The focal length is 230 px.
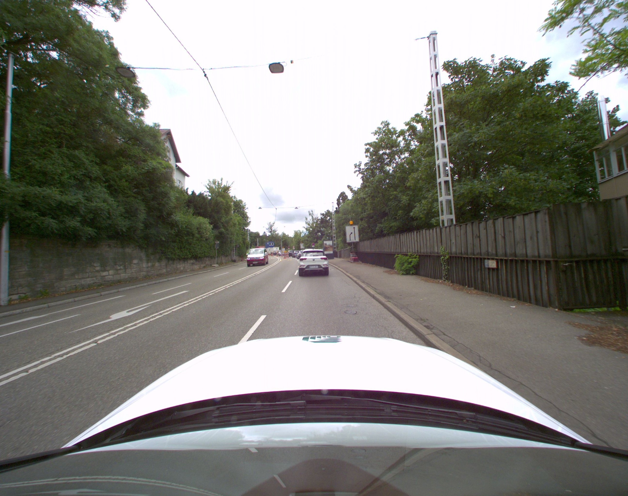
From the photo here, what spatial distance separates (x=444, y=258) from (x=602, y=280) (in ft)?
12.3

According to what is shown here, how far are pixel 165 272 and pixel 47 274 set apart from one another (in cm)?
814

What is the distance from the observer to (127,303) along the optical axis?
7713mm

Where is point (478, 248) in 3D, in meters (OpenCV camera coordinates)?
(4.47, 0.05, 6.55)

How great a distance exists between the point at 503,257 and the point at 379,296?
3.11m

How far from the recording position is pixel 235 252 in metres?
40.1

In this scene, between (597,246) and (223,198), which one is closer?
(597,246)

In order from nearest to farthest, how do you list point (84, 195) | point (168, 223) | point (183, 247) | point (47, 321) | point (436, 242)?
point (47, 321) < point (436, 242) < point (84, 195) < point (168, 223) < point (183, 247)

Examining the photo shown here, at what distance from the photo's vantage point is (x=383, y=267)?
1442cm

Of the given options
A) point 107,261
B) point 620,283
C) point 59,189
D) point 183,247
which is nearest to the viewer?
point 620,283

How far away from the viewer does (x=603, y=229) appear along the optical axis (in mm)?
4589

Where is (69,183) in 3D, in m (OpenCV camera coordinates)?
(-10.71, -2.69, 10.13)

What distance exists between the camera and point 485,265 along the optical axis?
621 centimetres

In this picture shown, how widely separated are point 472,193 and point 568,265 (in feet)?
18.0

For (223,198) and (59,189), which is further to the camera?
(223,198)

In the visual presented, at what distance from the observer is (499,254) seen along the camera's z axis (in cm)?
581

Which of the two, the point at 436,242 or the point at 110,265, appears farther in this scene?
the point at 110,265

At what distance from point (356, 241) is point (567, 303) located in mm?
18147

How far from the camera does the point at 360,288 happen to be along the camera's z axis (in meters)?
8.95

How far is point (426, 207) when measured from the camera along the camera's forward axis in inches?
443

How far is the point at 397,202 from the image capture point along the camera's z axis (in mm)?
17469

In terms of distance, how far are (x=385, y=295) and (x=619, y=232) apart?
4.68 metres

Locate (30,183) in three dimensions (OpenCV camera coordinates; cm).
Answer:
(-1115, -240, 910)
